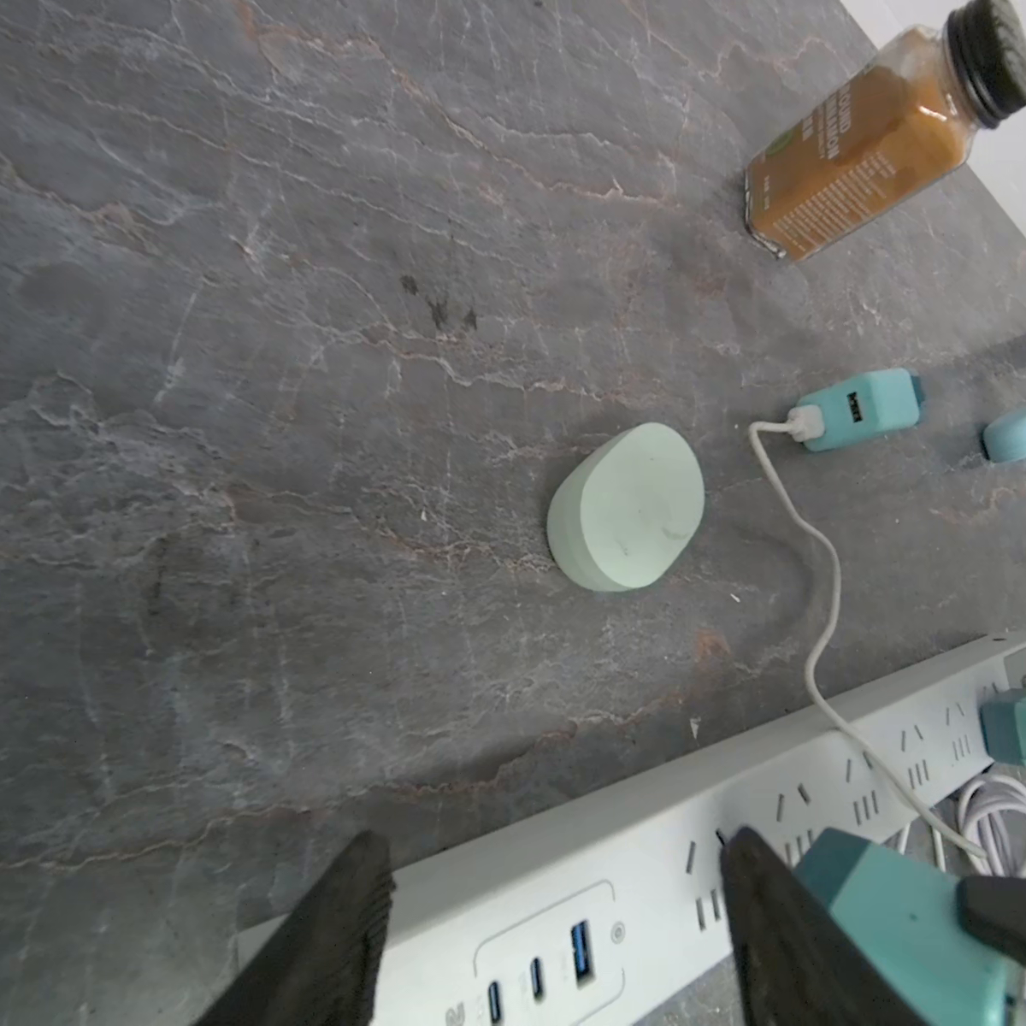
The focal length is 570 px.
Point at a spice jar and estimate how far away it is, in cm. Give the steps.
Location: (881, 133)
Endpoints: (848, 80), (935, 182)
Size in pixels = √((935 − 848)² + (182 − 80)²) = 134 px
Physical size ≈ 5.4 cm
Distance from the camera = focal length × physical size / size in pixels = 570 × 5.4 / 134 = 23.0 cm
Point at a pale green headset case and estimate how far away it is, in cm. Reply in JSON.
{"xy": [626, 504], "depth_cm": 17.5}
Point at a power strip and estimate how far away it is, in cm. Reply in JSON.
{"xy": [642, 826], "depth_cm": 15.4}
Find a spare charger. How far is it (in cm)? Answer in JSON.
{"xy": [857, 414], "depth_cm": 25.8}
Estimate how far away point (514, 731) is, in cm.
17.1
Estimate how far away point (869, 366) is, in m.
0.333
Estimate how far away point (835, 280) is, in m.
0.327
